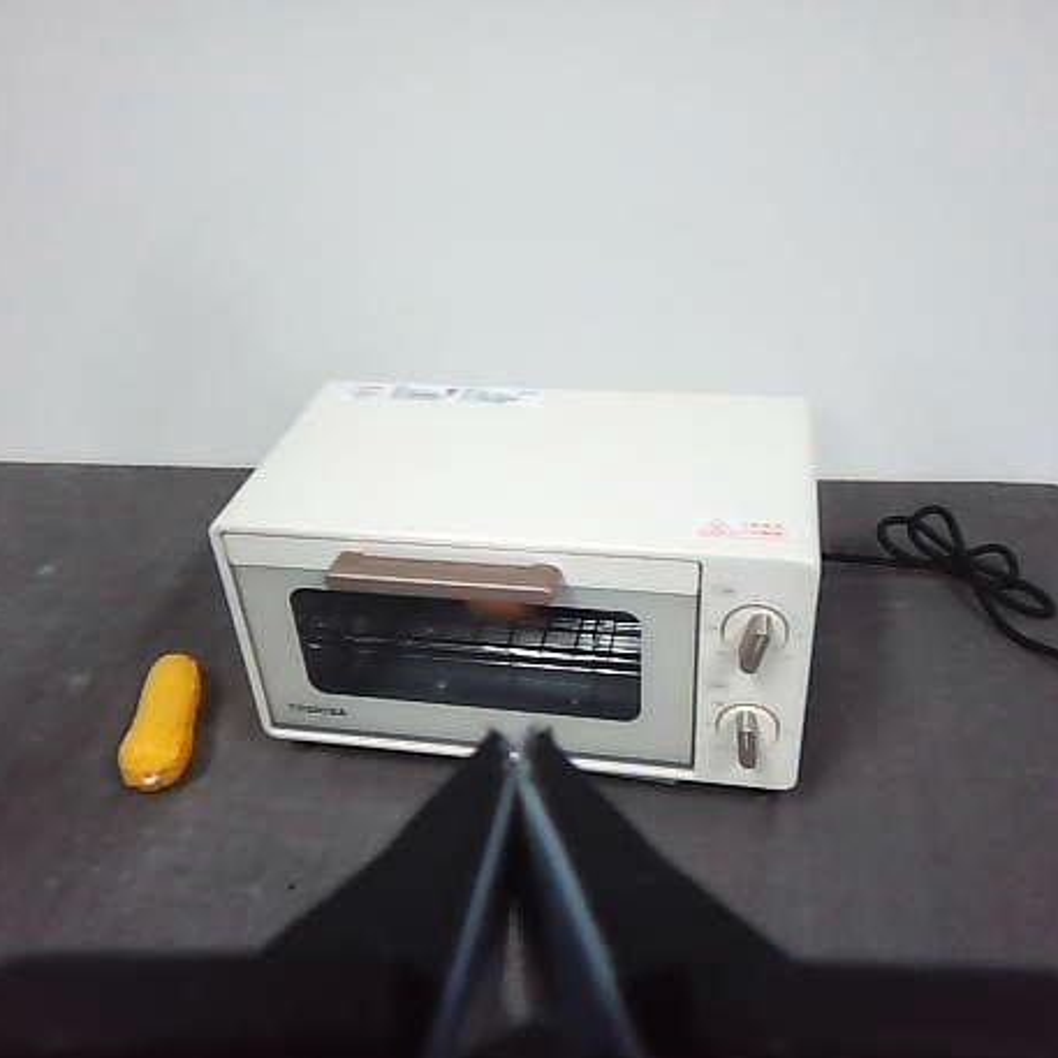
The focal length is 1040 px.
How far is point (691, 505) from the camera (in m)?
0.61
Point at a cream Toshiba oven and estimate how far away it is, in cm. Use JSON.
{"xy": [457, 561], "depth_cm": 60.1}
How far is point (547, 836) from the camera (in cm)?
10.0
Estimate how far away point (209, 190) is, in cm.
94.5
